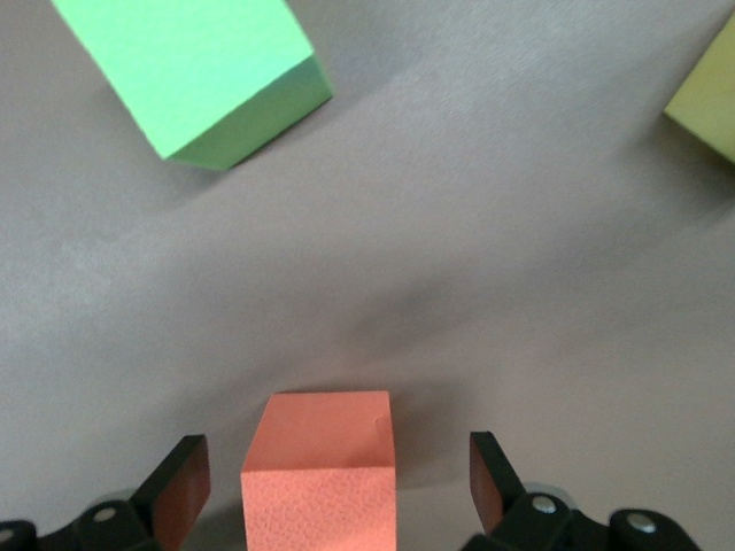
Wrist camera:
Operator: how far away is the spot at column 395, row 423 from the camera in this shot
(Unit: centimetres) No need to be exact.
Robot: roughly 23 centimetres
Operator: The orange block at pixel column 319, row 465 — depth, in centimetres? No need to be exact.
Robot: roughly 16 centimetres
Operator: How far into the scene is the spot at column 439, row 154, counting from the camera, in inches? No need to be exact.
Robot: roughly 8 inches
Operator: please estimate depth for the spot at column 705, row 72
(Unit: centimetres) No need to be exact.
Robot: roughly 18 centimetres
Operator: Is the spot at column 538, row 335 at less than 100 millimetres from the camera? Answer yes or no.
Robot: no
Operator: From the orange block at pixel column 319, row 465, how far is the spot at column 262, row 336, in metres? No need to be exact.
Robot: roughly 0.08 metres
